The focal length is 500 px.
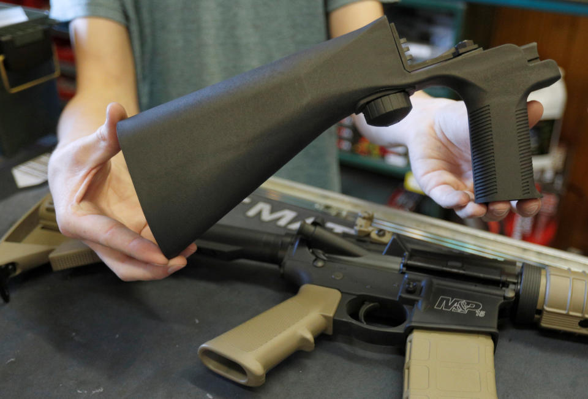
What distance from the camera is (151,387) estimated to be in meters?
0.54

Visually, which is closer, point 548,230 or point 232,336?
point 232,336

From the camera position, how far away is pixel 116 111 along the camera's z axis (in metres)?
0.48

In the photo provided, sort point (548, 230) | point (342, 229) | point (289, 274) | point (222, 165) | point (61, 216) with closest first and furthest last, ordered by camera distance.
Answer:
1. point (222, 165)
2. point (61, 216)
3. point (289, 274)
4. point (342, 229)
5. point (548, 230)

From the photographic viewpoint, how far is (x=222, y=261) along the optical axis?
73cm

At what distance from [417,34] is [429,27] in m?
0.04

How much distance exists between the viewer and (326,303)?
1.97ft

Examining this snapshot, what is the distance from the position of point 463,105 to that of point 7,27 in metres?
0.80

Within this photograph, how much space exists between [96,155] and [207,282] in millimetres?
243

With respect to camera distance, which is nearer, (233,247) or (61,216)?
(61,216)

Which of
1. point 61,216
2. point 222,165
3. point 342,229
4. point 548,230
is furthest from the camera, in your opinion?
point 548,230

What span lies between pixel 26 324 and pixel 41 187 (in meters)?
0.34

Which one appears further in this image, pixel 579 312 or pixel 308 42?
pixel 308 42

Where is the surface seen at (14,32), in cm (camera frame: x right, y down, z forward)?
(-50, -30, 90)

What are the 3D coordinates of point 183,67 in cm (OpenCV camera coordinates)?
(-20, -23, 89)

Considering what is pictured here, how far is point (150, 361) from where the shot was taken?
0.57 m

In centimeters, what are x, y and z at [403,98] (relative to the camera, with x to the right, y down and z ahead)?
(10, -10, 48)

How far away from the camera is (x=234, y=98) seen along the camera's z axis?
1.54 feet

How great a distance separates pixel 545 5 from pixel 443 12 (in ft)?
0.98

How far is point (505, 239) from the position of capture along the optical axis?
755mm

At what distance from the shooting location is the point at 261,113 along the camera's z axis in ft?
1.53

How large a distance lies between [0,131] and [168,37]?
15.4 inches

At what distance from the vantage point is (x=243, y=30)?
34.2 inches
